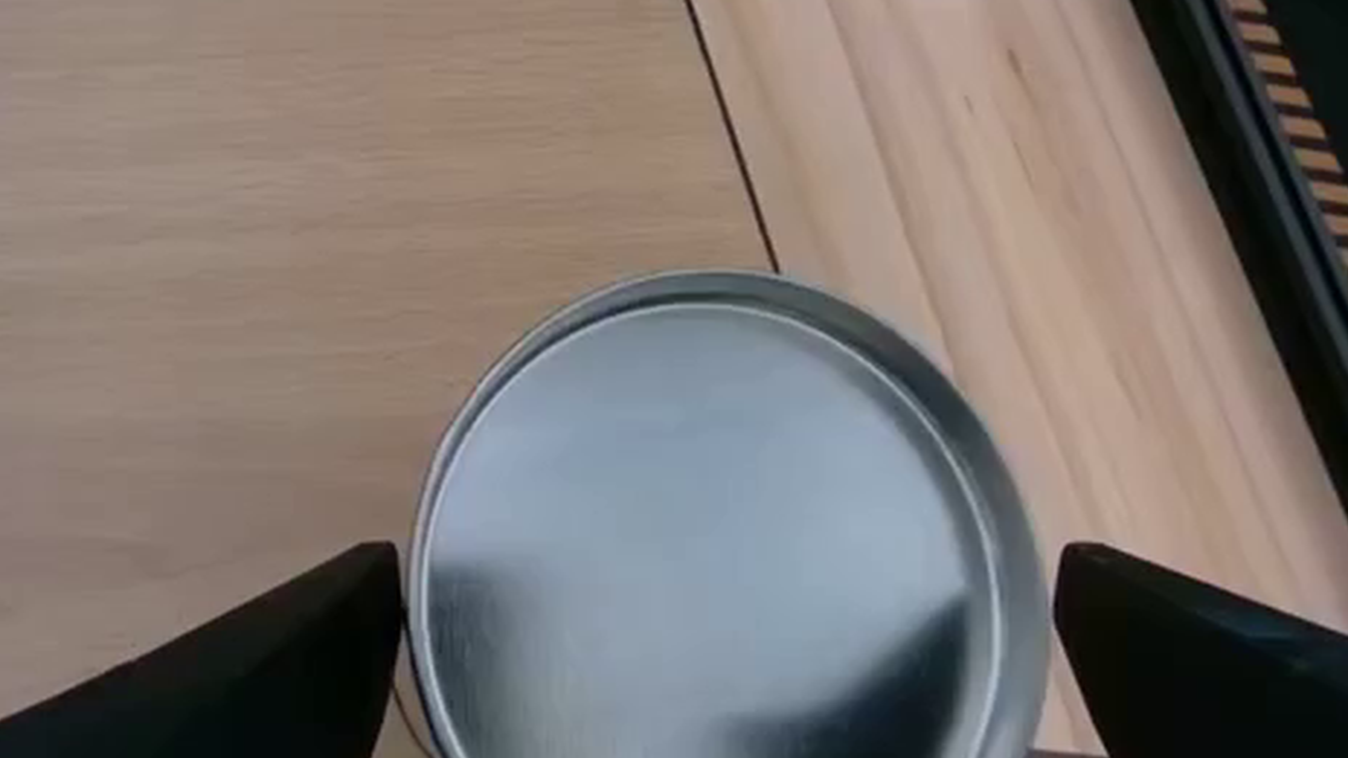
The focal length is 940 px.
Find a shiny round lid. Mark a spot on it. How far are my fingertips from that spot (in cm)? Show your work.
Where the fingertips would meet: pixel (747, 577), depth ≈ 10.9 cm
Shiny round lid: pixel (730, 622), depth ≈ 9.8 cm
Ahead = object depth - fingertip depth = 9.8 - 10.9 = -1.1 cm
Right of the fingertips ≈ -0.3 cm
Down from the fingertips ≈ 0.3 cm
Distance = sqrt(ahead^2 + right^2 + down^2) = sqrt((-1.1)^2 + (-0.3)^2 + 0.3^2) = 1.2 cm
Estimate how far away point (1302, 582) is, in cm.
30.5
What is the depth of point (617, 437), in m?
0.098
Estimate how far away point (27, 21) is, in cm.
18.7
